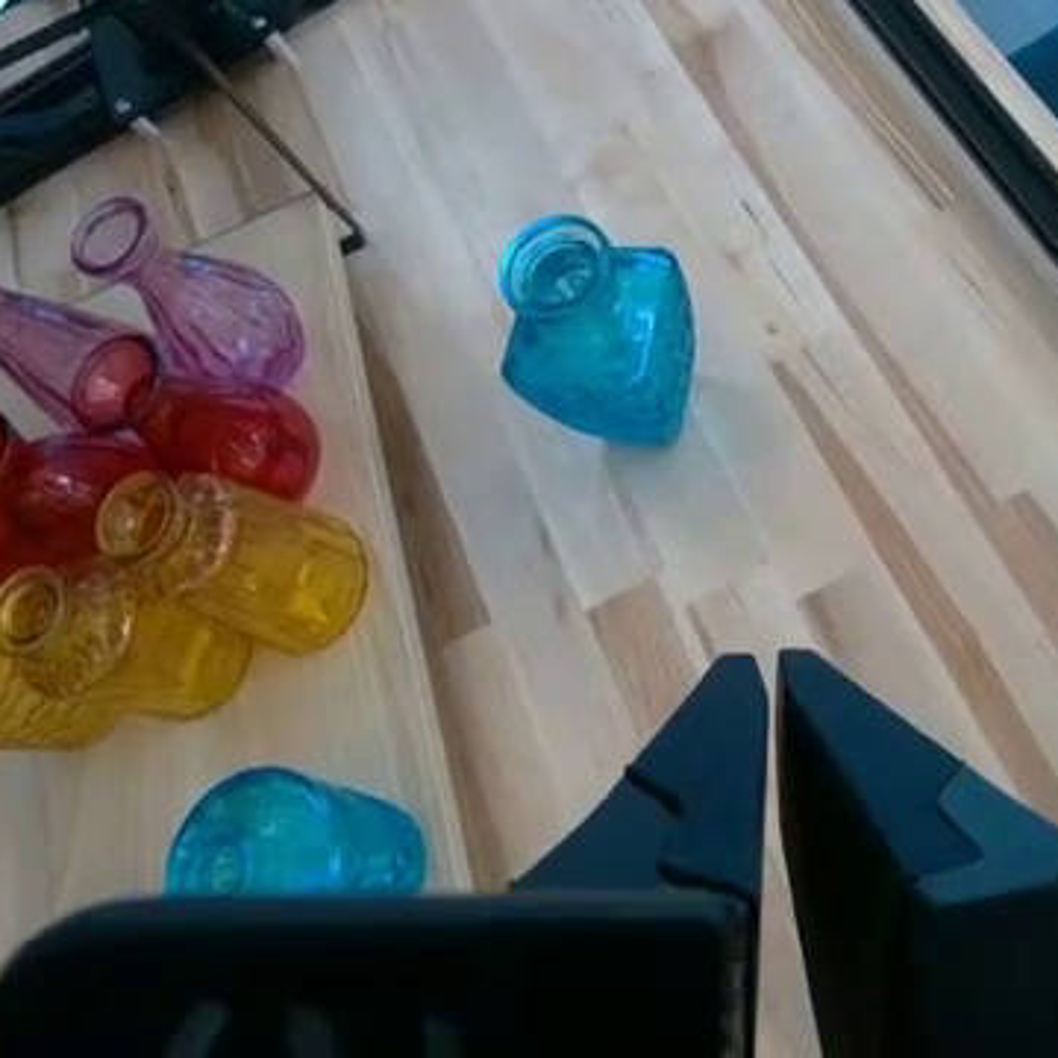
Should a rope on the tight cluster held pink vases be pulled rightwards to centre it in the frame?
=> Yes.
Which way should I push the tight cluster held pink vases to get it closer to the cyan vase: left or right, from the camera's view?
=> Right.
